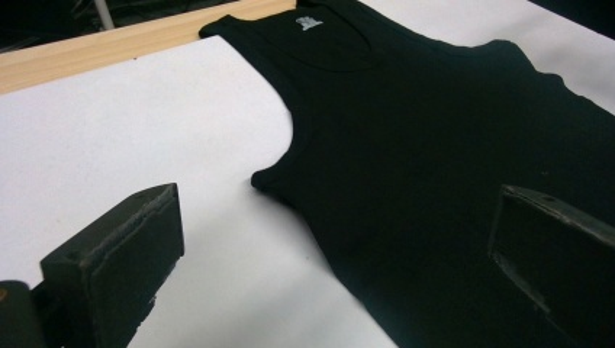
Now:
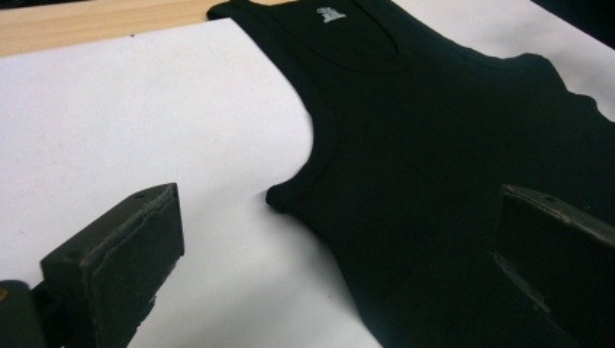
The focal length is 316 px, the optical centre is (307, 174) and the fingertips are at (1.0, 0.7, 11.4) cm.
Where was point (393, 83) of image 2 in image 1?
[366, 78]
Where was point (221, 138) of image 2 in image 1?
[213, 137]
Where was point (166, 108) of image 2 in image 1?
[165, 116]
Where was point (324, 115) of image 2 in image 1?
[302, 111]
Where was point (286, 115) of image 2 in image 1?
[269, 113]
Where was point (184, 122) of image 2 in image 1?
[181, 126]
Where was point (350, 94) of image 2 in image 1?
[325, 91]
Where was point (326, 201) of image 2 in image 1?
[303, 181]
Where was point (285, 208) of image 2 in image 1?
[267, 188]
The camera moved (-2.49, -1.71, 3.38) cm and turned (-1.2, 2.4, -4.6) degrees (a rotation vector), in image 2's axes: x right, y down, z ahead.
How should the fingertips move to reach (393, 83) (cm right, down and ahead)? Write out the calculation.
Match in image 1: (366, 78)
Lens distortion: small
Without the rotation = (366, 78) rotated by (1.2, -2.4, 4.6) degrees = (360, 76)
Disparity in x = 360 - 393 = -33 px
Pixels from centre = 360 - 307 = 53 px
Depth = (focal length × move right - pixels from centre × move ahead) / disparity = (316 × (-2.49) - 53 × 3.38) / (-33) = (-786.84 - 179.14) / (-33) = -965.98 / (-33) = 29.3 cm
Right of the camera = (x - centre x) × depth / focal length = (393 - 307) × 29.3 / 316 = 8.0 cm
Down from the camera = (y - centre y) × depth / focal length = (83 - 174) × 29.3 / 316 = -8.4 cm
Offset = (right, down, depth) - fingertips = (8.0, -8.4, 29.3) - (1.0, 0.7, 11.4) = (7.0, -9.1, 17.9) cm
Would closing now pinch that exact spot? no
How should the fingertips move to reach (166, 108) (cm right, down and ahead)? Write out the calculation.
Match in image 1: (165, 116)
Lens distortion: small
Without the rotation = (165, 116) rotated by (1.2, -2.4, 4.6) degrees = (154, 96)
Disparity in x = 154 - 166 = -12 px
Pixels from centre = 154 - 307 = -153 px
Depth = (focal length × move right - pixels from centre × move ahead) / disparity = (316 × (-2.49) - (-153) × 3.38) / (-12) = (-786.84 - (-517.14)) / (-12) = -269.7 / (-12) = 22.5 cm
Right of the camera ≈ -10.2 cm
Down from the camera ≈ -4.8 cm
Offset = (right, down, depth) - fingertips = (-10.2, -4.8, 22.5) - (1.0, 0.7, 11.4) = (-11.2, -5.5, 11.1) cm
Would closing now pinch that exact spot? no
